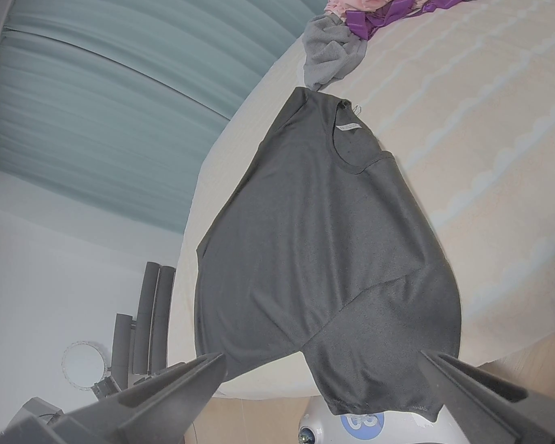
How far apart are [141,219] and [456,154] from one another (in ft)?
9.77

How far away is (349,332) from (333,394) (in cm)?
7.6

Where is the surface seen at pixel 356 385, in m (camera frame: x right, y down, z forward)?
(0.073, 0.162, 0.160)

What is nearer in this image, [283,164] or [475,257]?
[475,257]

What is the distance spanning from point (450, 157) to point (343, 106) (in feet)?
0.70

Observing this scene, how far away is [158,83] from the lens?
1369mm

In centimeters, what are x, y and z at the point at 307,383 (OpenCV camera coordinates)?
(3.0, 19.3, 20.6)

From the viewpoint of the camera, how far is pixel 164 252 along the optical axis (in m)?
2.48

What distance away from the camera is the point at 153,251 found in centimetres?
239.1

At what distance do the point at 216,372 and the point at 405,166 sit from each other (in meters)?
0.24

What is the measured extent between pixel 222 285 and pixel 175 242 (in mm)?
2486

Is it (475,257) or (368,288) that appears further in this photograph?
(368,288)

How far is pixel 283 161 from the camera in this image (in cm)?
42.2

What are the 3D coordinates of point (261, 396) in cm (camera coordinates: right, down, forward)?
(-4.0, 29.1, 28.8)

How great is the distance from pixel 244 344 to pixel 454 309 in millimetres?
316

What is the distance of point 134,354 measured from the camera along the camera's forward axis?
163.6 centimetres

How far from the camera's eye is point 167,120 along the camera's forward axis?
1.61 meters

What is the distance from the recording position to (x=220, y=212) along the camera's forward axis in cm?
62.0

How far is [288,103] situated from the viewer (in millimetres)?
438

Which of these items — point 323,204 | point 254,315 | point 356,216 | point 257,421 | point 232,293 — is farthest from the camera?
point 257,421

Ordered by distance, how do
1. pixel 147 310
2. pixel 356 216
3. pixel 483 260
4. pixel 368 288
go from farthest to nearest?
pixel 147 310
pixel 356 216
pixel 368 288
pixel 483 260

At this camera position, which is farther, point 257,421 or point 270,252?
point 257,421

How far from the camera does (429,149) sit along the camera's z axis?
0.18 meters
